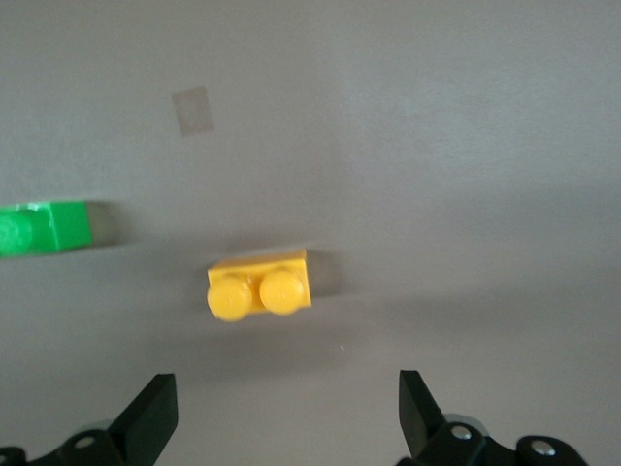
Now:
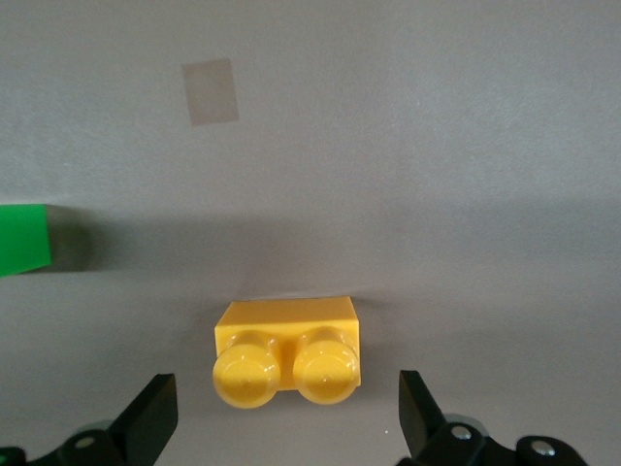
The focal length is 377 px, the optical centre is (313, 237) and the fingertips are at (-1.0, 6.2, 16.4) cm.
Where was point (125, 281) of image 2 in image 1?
[145, 249]
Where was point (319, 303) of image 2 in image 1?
[282, 254]
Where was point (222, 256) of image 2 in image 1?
[212, 226]
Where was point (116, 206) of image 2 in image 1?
[135, 197]
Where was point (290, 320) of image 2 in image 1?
[258, 263]
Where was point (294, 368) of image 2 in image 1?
[260, 290]
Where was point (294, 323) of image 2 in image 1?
[261, 265]
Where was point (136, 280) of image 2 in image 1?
[152, 248]
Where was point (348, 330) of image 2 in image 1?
[298, 267]
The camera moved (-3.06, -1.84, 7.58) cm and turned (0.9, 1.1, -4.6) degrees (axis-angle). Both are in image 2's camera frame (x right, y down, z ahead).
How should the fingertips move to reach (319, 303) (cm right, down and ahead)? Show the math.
Same point in image 1: (282, 254)
Lens distortion: small
Without the rotation = (282, 254) rotated by (-0.9, -1.1, 4.6) degrees = (273, 257)
Parallax in x = 273 - 319 = -46 px
Pixels from centre = 273 - 313 = -40 px
Depth = (focal length · move right - pixels from centre · move ahead) / parallax = (377 · (-3.06) - (-40) · 7.58) / (-46) = (-1153.62 - (-303.2)) / (-46) = -850.42 / (-46) = 18.5 cm
Right of the camera = (x - centre x) · depth / focal length = (319 - 313) · 18.5 / 377 = 0.3 cm
Down from the camera = (y - centre y) · depth / focal length = (303 - 237) · 18.5 / 377 = 3.2 cm
From the fingertips = (right, down, depth) - fingertips = (0.3, 3.2, 18.5) - (-1.0, 6.2, 16.4) = (1.3, -3.0, 2.1) cm
Between the fingers? no
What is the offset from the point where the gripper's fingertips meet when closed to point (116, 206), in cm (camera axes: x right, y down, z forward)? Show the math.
Same point in image 1: (135, 197)
Lens distortion: small
Without the rotation = (135, 197) rotated by (-0.9, -1.1, 4.6) degrees = (130, 188)
Parallax in y = 188 - 206 = -18 px
Pixels from centre = 188 - 237 = -49 px
Depth = (focal length · move down - pixels from centre · move ahead) / parallax = (377 · (-1.84) - (-49) · 7.58) / (-18) = (-693.68 - (-371.42)) / (-18) = -322.26 / (-18) = 17.9 cm
Right of the camera = (x - centre x) · depth / focal length = (116 - 313) · 17.9 / 377 = -9.4 cm
Down from the camera = (y - centre y) · depth / focal length = (206 - 237) · 17.9 / 377 = -1.5 cm
From the fingertips = (right, down, depth) - fingertips = (-9.4, -1.5, 17.9) - (-1.0, 6.2, 16.4) = (-8.4, -7.7, 1.5) cm
Between the fingers? no
